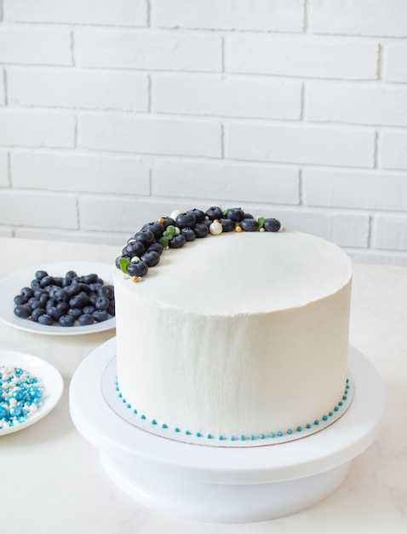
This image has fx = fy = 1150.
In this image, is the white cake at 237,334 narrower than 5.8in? No.
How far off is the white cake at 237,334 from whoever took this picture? Approx. 38.3in.
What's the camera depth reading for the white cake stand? Approx. 37.7in.
